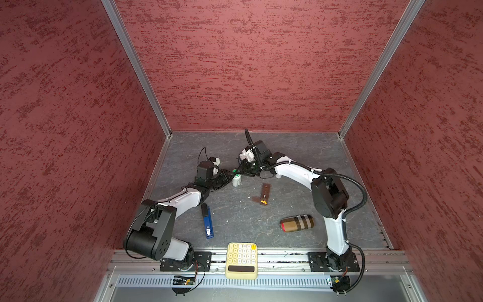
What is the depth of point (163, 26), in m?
0.783
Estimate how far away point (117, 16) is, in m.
0.743
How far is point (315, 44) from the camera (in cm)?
82.6
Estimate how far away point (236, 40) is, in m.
0.814
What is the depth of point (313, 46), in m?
0.837
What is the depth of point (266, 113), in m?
1.143
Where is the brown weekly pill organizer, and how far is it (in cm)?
(263, 200), 92.6 cm
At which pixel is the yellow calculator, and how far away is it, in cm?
(241, 259), 74.3 cm
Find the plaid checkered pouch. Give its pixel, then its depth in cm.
(293, 223), 83.1 cm
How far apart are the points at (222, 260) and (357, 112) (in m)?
1.093
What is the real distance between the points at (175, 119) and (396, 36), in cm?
122.6
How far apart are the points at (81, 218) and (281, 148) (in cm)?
98.0
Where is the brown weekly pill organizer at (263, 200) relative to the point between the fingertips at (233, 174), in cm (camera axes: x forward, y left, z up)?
1.4, -15.3, -13.1
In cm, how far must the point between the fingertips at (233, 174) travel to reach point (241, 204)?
15.9
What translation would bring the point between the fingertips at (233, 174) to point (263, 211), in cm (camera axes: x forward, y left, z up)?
-0.7, -15.2, -18.0
